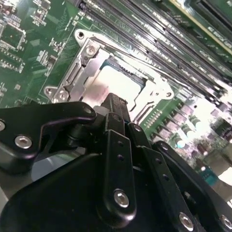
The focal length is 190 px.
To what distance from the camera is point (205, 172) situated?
23.5 centimetres

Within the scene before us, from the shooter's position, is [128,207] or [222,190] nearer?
[128,207]

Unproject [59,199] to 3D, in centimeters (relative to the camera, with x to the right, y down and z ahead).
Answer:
(-1.8, 2.6, 5.9)

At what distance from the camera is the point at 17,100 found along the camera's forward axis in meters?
0.171

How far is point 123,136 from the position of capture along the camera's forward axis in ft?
0.354

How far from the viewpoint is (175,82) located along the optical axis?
179 mm

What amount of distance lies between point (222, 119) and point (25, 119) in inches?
7.68

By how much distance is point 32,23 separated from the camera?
0.143m

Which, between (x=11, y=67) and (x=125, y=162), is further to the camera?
(x=11, y=67)

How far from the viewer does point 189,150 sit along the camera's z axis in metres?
0.222

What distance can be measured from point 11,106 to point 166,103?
0.148 meters

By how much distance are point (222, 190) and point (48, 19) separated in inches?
9.65

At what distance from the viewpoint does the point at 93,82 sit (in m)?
0.164

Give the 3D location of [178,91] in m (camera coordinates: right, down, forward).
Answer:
(0.058, -0.023, 0.185)

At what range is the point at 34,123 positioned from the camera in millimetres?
79

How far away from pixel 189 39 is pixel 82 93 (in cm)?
9.9
